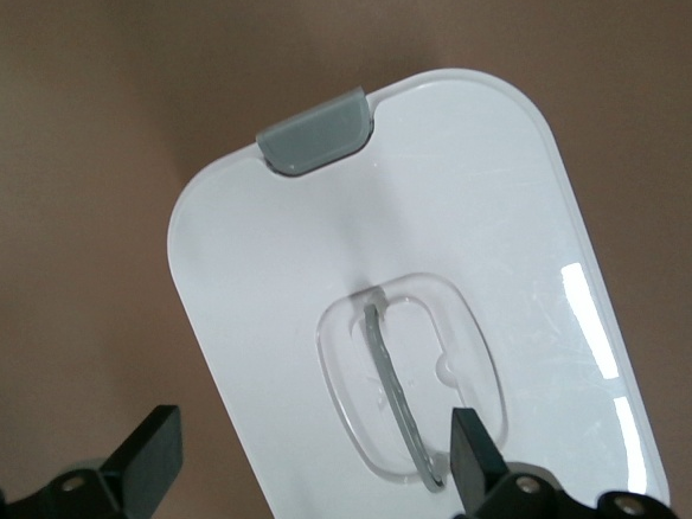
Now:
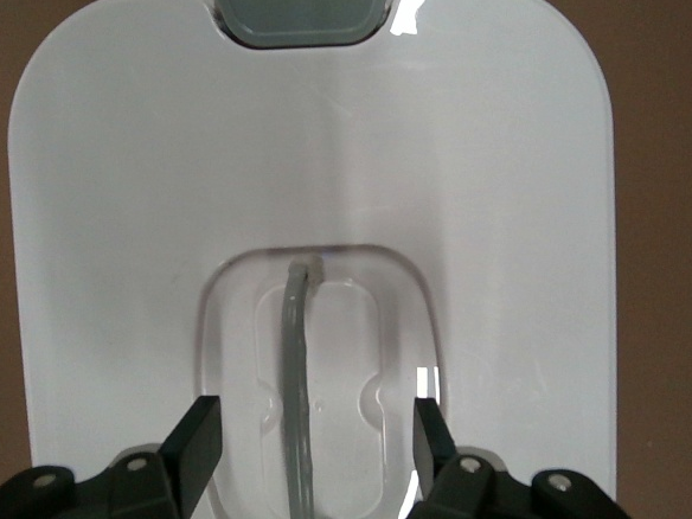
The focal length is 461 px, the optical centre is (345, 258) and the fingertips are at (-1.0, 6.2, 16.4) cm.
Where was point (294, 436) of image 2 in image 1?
[398, 408]
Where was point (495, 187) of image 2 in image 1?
[482, 212]
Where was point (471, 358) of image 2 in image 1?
[501, 326]
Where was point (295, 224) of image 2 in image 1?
[360, 276]
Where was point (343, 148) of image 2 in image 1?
[373, 220]
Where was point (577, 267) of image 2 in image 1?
[556, 246]
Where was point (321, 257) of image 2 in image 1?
[383, 290]
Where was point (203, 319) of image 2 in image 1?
[321, 350]
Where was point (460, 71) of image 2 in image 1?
[432, 144]
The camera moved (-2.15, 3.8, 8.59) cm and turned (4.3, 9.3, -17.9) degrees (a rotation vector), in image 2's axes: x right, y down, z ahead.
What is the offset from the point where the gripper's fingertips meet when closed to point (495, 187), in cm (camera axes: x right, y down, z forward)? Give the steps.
In image 1: (482, 212)
Lens distortion: small
Without the rotation = (482, 212) rotated by (-4.3, -9.3, 17.9) degrees = (406, 279)
Parallax in y = 279 − 187 = 92 px
Pixels from centre = 279 − 258 = 21 px
Depth = (focal length × move down − pixels from centre × move ahead) / parallax = (461 × 3.8 − 21 × 8.59) / 92 = (1751.8 − 180.39) / 92 = 1571.41 / 92 = 17.1 cm
Right of the camera = (x − centre x) × depth / focal length = (495 − 345) × 17.1 / 461 = 5.6 cm
Down from the camera = (y − centre y) × depth / focal length = (187 − 258) × 17.1 / 461 = -2.6 cm
From the fingertips = (right, down, depth) − fingertips = (5.6, -2.6, 17.1) − (-1.0, 6.2, 16.4) = (6.6, -8.8, 0.7) cm
Between the fingers? no
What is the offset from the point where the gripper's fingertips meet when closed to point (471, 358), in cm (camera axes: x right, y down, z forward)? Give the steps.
In image 1: (501, 326)
Lens distortion: small
Without the rotation = (501, 326) rotated by (-4.3, -9.3, 17.9) degrees = (392, 391)
Parallax in x = 392 − 471 = -79 px
Pixels from centre = 392 − 345 = 47 px
Depth = (focal length × move right − pixels from centre × move ahead) / parallax = (461 × (-2.15) − 47 × 8.59) / (-79) = (-991.15 − 403.73) / (-79) = -1394.88 / (-79) = 17.7 cm
Right of the camera = (x − centre x) × depth / focal length = (471 − 345) × 17.7 / 461 = 4.8 cm
Down from the camera = (y − centre y) × depth / focal length = (358 − 258) × 17.7 / 461 = 3.8 cm
From the fingertips = (right, down, depth) − fingertips = (4.8, 3.8, 17.7) − (-1.0, 6.2, 16.4) = (5.8, -2.4, 1.3) cm
Between the fingers? no
